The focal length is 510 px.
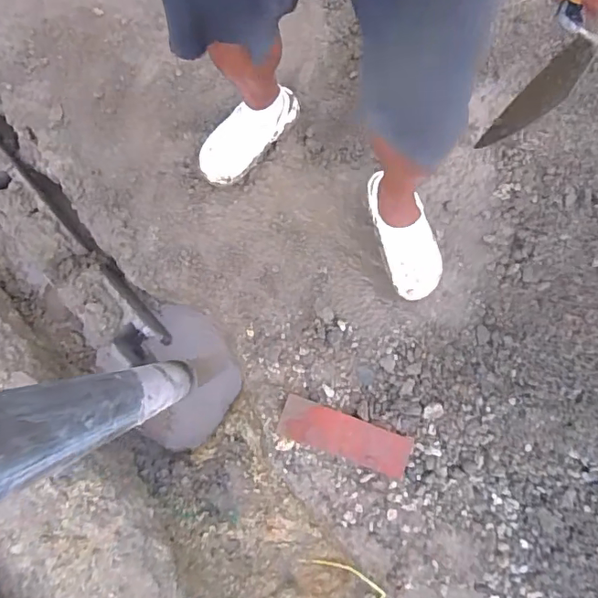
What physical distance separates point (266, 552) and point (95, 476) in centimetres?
38.8

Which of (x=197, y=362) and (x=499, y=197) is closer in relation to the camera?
(x=499, y=197)

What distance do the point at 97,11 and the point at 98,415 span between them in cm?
107.3

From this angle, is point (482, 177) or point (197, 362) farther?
point (197, 362)

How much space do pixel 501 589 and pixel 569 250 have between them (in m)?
0.66

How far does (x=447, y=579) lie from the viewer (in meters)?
1.00

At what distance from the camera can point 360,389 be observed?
40.57 inches

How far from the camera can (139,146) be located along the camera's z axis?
3.690ft

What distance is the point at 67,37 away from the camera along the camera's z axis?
1.20 metres

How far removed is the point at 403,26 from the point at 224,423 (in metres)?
0.95

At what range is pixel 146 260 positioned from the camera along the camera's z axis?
1.08 metres

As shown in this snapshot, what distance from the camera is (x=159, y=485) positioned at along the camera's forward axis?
113.4 centimetres

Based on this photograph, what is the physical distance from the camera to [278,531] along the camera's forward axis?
1.12 meters

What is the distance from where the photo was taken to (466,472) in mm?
1002

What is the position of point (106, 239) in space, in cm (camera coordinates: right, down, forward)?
(-40.6, -13.0, 107.8)

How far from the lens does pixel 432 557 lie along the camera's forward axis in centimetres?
100.6

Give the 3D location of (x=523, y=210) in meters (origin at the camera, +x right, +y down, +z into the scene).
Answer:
(0.477, -0.192, 1.087)

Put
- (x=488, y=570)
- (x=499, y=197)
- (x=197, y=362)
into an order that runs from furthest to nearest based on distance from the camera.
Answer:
(x=197, y=362) → (x=499, y=197) → (x=488, y=570)

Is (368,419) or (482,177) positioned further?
(482,177)

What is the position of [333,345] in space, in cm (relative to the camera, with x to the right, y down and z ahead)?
(6.9, 8.9, 105.1)

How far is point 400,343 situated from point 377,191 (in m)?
0.31

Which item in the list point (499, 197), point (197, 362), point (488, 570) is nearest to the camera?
point (488, 570)

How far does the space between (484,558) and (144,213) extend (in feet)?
3.14
